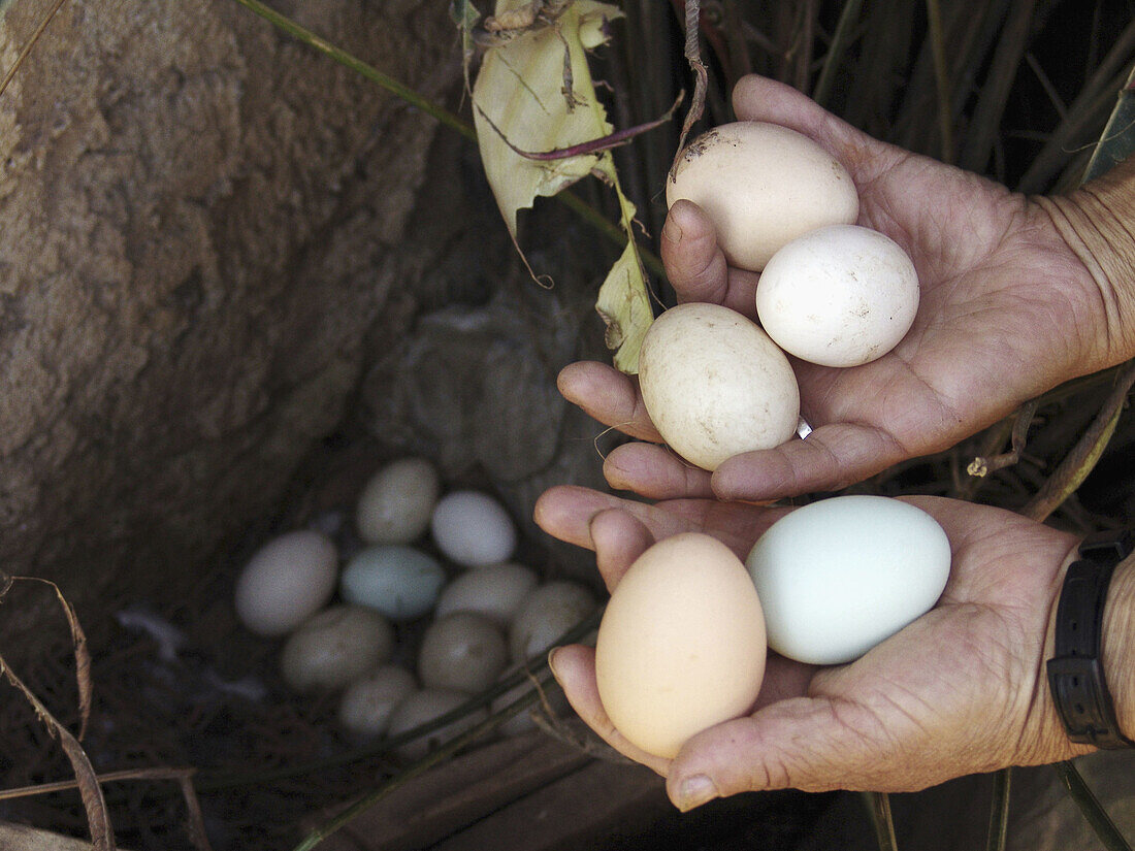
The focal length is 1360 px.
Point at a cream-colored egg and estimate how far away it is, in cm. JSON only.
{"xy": [679, 644], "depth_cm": 36.6}
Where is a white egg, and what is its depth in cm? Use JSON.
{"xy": [846, 575], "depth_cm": 38.9}
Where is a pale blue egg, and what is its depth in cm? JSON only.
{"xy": [393, 581], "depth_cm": 65.9}
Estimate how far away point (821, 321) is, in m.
0.43
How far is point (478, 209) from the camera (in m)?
0.69
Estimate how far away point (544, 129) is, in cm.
46.5
